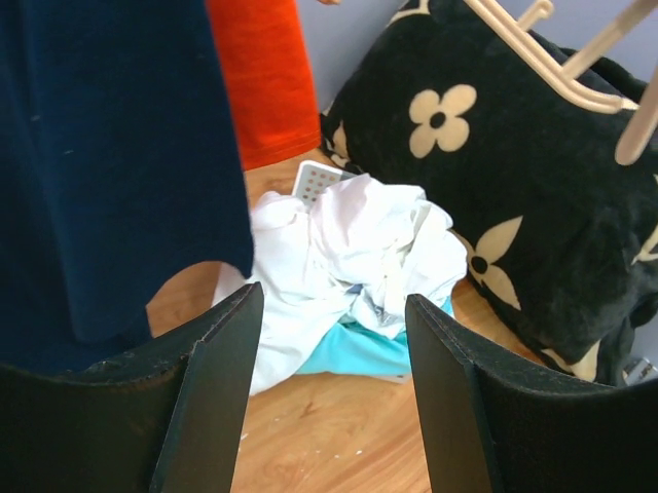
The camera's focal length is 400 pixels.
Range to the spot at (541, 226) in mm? 503 mm.
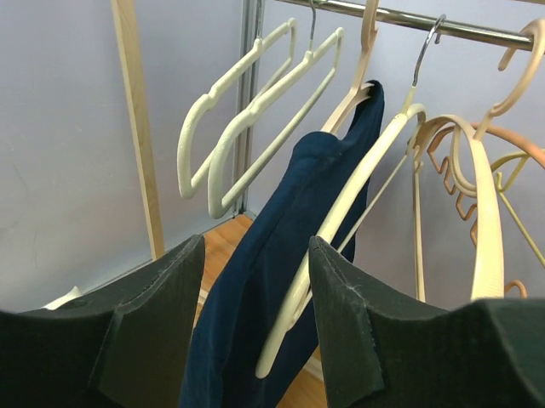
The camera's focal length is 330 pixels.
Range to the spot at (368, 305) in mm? 72 mm.
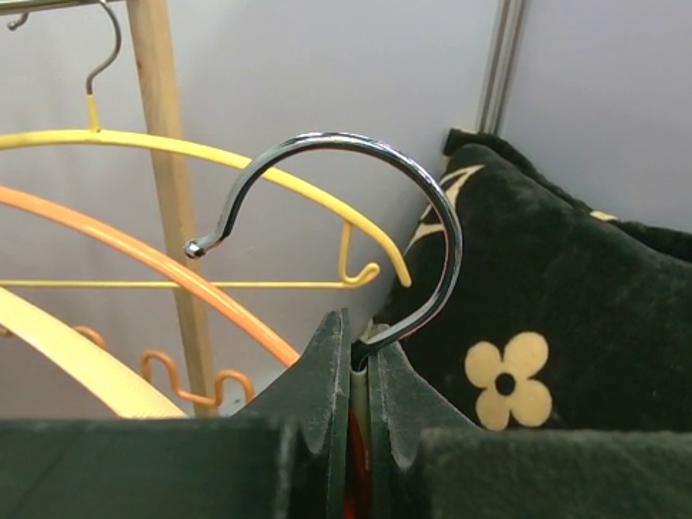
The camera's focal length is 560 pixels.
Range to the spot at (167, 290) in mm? 645 mm.
